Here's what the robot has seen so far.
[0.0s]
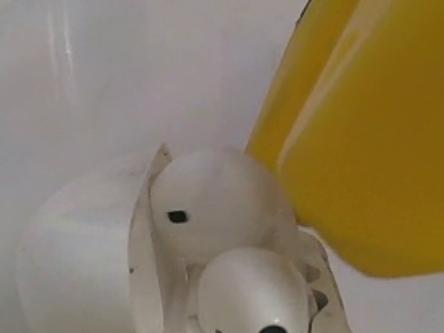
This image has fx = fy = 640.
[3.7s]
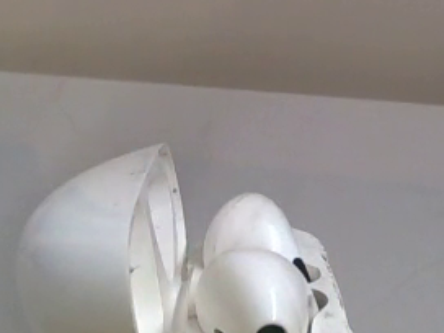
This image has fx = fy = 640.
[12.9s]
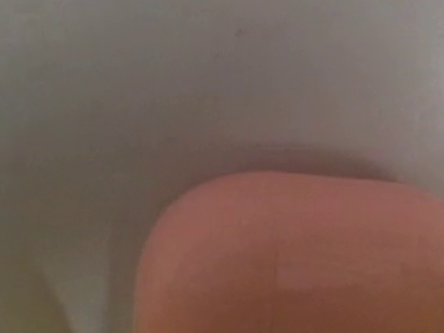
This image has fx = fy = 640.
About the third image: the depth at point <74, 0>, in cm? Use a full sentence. Point <74, 0> has a depth from the camera of 7.5 cm.
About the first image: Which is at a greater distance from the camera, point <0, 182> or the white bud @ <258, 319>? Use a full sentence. Comparing the white bud @ <258, 319> and point <0, 182>, the more distant object is point <0, 182>.
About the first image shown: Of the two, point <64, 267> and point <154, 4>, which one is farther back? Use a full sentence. For point <64, 267> versus point <154, 4>, the deeper object is point <154, 4>.
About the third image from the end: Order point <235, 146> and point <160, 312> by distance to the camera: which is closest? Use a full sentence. Looking at point <235, 146> and point <160, 312>, the camera sits closer to point <160, 312>.
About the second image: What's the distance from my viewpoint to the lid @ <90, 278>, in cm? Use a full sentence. The lid @ <90, 278> is at a depth of 6.5 cm.
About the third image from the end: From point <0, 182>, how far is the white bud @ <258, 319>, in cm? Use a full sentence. As the crow flies, point <0, 182> to the white bud @ <258, 319> is 27.5 cm.
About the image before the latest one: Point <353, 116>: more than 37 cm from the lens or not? yes
